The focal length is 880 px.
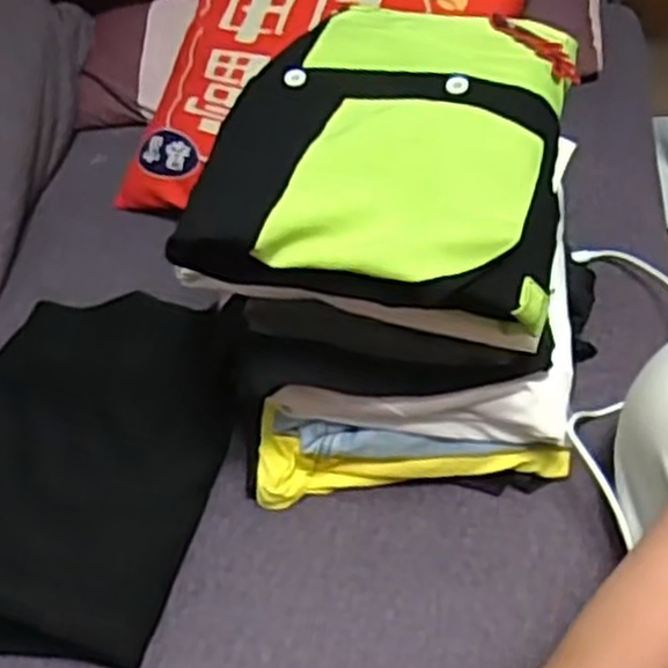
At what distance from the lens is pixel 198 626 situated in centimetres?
58.8

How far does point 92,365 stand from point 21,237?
25.7 centimetres

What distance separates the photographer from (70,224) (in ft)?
2.948

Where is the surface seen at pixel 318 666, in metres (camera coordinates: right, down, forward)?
(-0.008, 0.201, 0.552)

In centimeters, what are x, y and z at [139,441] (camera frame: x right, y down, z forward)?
(-14.1, 7.7, 66.0)

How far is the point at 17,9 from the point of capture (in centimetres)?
97.6

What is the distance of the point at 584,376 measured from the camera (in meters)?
0.672

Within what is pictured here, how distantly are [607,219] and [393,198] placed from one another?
15.76 inches

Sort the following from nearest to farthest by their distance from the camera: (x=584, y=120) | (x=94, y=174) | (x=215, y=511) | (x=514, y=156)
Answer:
(x=514, y=156) → (x=215, y=511) → (x=584, y=120) → (x=94, y=174)

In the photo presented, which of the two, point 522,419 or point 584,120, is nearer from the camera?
point 522,419

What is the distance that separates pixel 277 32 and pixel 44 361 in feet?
1.228

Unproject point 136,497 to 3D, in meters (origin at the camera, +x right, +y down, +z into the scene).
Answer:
(-0.137, 0.112, 0.632)

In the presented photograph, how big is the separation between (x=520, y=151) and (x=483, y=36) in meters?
0.124

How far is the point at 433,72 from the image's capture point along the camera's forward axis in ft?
1.845

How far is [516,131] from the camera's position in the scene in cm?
53.0

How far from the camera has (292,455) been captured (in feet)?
2.065

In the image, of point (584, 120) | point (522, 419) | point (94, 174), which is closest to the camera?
point (522, 419)

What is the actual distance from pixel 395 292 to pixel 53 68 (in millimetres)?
652

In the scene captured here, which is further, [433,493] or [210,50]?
[210,50]

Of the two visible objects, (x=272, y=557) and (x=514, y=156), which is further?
(x=272, y=557)

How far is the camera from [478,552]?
0.578 meters

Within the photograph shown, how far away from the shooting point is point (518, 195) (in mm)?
496

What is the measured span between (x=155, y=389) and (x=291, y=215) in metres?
0.240
